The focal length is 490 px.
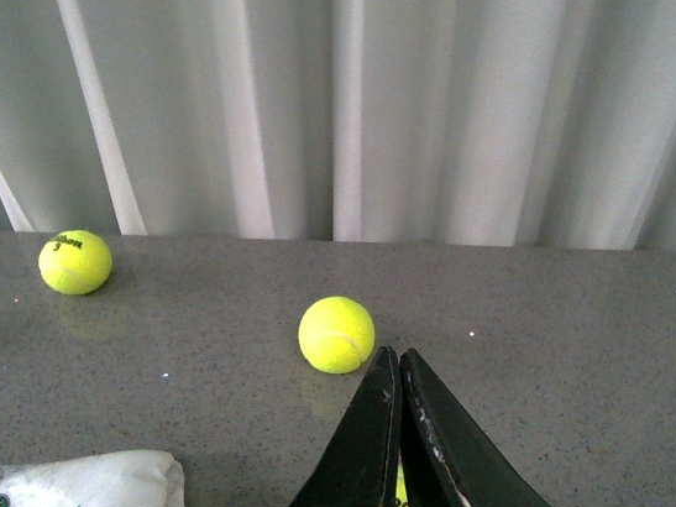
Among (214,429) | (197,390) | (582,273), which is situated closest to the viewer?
(214,429)

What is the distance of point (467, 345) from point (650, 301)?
23.2 centimetres

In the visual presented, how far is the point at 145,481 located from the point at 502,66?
0.496 m

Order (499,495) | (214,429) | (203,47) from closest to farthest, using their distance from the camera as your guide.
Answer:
(499,495)
(214,429)
(203,47)

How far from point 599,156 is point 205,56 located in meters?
0.481

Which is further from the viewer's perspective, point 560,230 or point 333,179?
point 560,230

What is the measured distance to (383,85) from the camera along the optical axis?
52.7 centimetres

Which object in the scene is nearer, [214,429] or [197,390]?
[214,429]

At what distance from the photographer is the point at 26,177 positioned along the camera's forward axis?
62.5cm

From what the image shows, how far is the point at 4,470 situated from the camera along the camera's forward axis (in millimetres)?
338

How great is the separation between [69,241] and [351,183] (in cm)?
31.7

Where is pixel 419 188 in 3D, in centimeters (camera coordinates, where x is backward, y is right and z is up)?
(-62.9, 10.5, 8.3)

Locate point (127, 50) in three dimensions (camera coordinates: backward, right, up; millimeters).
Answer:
(-530, -227, 220)

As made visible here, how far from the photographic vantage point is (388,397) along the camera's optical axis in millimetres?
82

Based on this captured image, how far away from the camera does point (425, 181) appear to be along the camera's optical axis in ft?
2.055

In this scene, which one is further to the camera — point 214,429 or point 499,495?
point 214,429

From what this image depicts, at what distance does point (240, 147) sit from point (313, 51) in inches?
5.53

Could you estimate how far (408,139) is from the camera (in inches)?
22.82

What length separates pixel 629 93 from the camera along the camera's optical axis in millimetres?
537

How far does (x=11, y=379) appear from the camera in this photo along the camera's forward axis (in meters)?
0.452

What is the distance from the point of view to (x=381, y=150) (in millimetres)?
570

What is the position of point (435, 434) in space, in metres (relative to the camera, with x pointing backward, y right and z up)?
(-0.073, 0.015, -0.027)

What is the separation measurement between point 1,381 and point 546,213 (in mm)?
645
